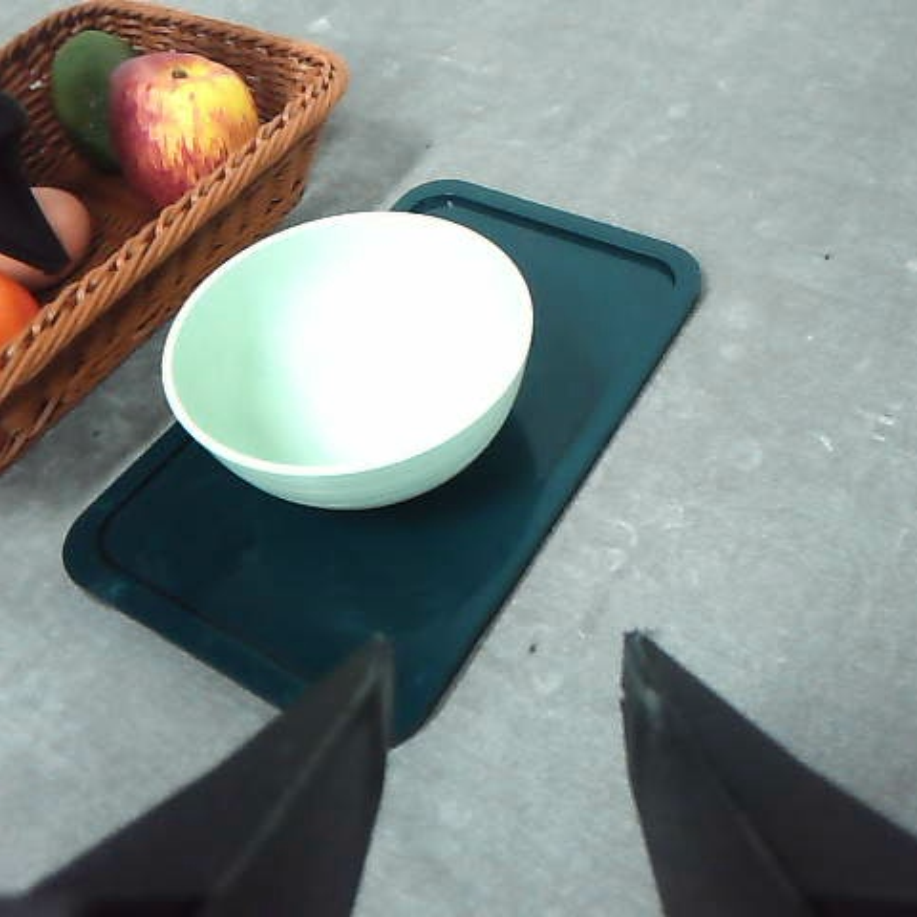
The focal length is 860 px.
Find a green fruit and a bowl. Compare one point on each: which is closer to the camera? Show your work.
Green fruit: at (90, 56), depth ≈ 44.1 cm
Bowl: at (344, 362), depth ≈ 36.7 cm
Depths: 36.7 < 44.1
Closer: bowl
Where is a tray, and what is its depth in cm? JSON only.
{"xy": [260, 583], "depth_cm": 32.1}
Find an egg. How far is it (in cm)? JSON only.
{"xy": [63, 211], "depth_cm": 40.2}
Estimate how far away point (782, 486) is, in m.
0.33
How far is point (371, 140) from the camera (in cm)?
49.5
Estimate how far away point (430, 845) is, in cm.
26.6
